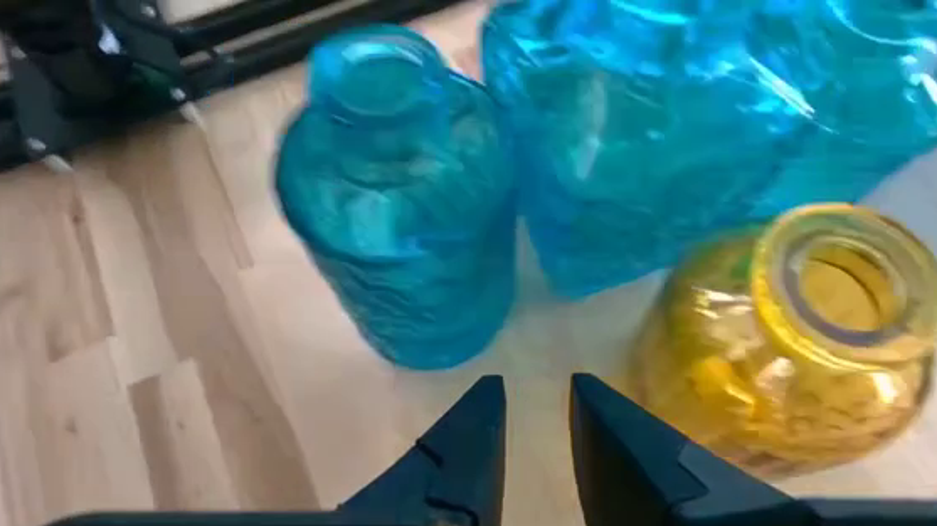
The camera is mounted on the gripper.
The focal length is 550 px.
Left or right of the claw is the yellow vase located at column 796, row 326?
right

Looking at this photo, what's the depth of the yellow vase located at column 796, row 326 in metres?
0.117m

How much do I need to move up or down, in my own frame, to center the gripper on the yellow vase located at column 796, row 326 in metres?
0.010m up

